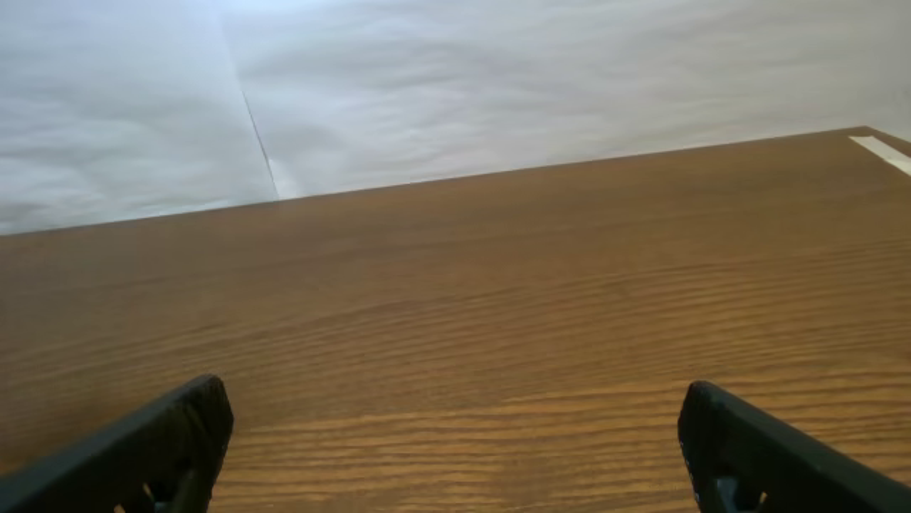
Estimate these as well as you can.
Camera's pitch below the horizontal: 32°
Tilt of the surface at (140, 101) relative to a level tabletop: 89°
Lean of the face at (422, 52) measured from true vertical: 1°
